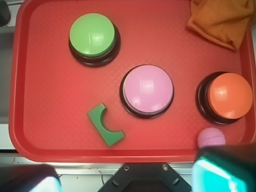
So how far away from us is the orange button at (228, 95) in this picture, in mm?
~261 millimetres

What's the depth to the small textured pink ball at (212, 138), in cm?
~25.5 centimetres

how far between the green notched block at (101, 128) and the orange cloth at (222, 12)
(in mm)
~268 millimetres

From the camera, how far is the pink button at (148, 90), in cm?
~26.1 centimetres

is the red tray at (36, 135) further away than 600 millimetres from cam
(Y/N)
N

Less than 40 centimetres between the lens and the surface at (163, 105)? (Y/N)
Y

